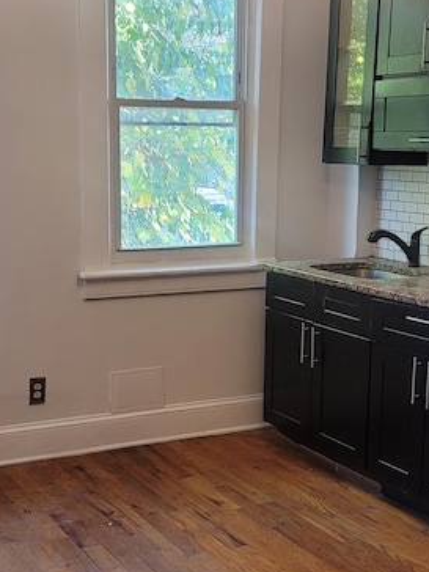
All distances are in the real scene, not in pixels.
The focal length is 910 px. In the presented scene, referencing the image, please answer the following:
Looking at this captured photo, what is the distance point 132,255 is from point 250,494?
1281 mm

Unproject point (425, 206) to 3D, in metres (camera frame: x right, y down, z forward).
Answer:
(1.01, -0.37, 4.42)

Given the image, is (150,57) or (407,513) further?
(150,57)

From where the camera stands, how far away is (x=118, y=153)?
167 inches

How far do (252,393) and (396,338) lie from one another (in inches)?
49.4

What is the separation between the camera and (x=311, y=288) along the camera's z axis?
4173 mm

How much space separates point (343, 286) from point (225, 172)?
0.98 metres

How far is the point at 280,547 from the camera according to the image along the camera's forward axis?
329 centimetres

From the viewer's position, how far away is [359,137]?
4351 mm

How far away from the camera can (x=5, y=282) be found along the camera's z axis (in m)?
4.03

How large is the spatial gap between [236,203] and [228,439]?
119 centimetres

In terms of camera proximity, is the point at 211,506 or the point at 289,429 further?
the point at 289,429

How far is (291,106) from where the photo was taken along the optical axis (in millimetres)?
4633

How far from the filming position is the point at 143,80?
14.1 ft

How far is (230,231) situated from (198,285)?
0.34 metres

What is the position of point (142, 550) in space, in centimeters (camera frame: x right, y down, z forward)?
(-26, 97, 325)

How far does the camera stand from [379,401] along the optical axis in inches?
148

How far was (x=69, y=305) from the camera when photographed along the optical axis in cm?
419

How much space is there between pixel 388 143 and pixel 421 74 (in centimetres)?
35

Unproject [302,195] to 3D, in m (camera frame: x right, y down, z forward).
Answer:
(0.45, -0.46, 4.73)
